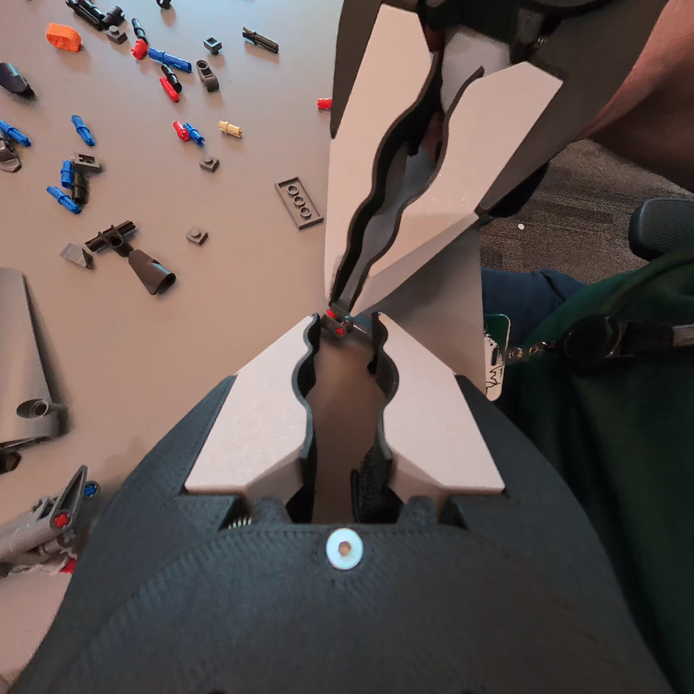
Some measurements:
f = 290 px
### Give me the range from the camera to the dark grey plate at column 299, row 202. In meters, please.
0.170

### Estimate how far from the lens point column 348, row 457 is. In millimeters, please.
141

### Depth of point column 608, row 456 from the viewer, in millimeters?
126

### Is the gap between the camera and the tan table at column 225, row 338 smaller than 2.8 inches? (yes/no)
no

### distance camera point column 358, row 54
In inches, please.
4.0

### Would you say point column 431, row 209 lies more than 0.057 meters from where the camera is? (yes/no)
yes

